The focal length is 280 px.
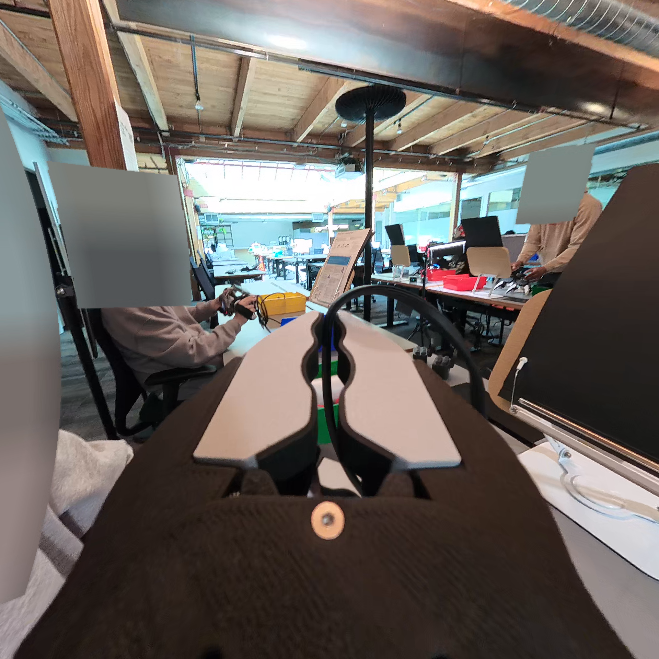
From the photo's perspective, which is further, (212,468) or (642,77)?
(642,77)

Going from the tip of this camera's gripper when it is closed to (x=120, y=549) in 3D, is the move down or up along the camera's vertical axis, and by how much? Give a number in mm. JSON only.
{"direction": "down", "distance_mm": 46}

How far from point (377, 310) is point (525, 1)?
3470mm

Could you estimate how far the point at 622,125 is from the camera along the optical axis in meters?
4.951

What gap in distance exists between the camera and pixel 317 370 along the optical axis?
0.361ft

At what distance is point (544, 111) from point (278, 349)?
6319 millimetres

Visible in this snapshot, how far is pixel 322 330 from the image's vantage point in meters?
0.124

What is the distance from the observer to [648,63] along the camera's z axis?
280.2cm

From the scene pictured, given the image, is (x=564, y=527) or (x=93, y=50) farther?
(x=93, y=50)

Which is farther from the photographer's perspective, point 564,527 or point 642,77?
point 642,77

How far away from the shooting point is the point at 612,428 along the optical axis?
0.373 m

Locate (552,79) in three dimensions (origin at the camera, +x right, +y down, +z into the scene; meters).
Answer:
(2.136, -2.400, 2.654)

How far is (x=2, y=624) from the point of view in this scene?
0.217 metres

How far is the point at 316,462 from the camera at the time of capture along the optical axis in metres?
0.288

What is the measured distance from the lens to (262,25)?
1744 mm

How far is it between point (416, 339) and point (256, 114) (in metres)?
4.942

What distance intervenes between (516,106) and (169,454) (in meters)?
6.127

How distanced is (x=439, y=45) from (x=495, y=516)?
3.236 metres

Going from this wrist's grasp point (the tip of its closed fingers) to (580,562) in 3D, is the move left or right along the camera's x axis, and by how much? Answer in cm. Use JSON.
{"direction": "right", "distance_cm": 34.0}

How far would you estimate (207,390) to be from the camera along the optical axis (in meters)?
0.083

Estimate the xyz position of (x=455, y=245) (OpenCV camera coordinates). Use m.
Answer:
(1.043, -0.689, 2.280)

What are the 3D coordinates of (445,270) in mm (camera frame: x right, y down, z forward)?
(1192, -609, 2845)

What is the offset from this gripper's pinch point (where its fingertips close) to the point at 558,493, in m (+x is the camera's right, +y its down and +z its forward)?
(0.390, 0.286, 0.324)

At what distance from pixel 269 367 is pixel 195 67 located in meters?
5.086

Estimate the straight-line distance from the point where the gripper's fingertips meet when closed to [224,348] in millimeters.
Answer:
1050

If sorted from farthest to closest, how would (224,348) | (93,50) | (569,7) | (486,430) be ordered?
1. (569,7)
2. (93,50)
3. (224,348)
4. (486,430)

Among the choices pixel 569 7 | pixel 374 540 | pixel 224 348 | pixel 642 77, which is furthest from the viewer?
pixel 642 77
